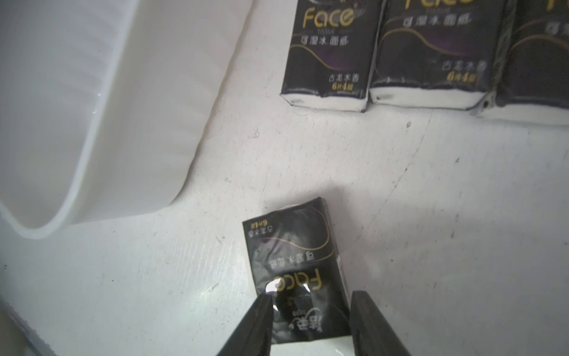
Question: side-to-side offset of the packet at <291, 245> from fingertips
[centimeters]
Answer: The lateral move that lines the hand up with the packet at <291, 245> is 0.3 centimetres to the left.

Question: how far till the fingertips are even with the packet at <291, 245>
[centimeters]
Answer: The fingertips would draw even with the packet at <291, 245> after a forward move of 0.6 centimetres.

